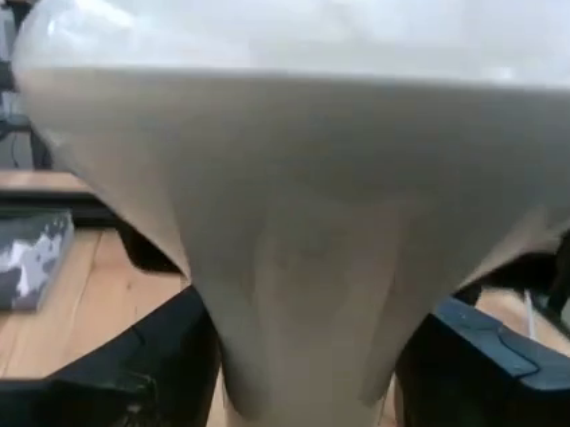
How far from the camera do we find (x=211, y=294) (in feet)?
0.226

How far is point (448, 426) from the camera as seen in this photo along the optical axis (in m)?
0.076

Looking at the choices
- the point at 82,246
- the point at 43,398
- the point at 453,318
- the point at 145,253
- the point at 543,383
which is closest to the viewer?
the point at 43,398

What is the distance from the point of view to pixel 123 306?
38.5 centimetres

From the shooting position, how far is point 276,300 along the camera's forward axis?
66mm

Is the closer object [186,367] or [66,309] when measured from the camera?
[186,367]

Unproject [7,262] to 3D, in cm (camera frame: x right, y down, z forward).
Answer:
(-26.6, 4.7, 40.5)

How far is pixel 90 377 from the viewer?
0.056m

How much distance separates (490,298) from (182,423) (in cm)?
47.0

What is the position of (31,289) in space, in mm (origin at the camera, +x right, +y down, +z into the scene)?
(-226, 68, 377)

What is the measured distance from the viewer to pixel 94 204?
1.705ft

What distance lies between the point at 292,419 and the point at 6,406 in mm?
59

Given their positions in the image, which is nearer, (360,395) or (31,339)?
(360,395)

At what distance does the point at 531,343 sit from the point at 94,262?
1.443 ft

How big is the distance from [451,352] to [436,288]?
1.7cm

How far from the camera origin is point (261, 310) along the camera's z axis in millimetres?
68

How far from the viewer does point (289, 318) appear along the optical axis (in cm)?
6.8

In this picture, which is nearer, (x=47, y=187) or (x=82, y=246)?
(x=82, y=246)

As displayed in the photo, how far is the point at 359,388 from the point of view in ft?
0.259

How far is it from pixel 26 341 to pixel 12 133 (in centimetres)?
209.8

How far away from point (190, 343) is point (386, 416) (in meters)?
0.286

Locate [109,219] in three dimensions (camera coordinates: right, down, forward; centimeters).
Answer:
(-20.4, 0.7, 49.8)

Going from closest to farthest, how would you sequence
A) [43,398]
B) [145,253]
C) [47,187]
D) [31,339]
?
[43,398], [145,253], [31,339], [47,187]
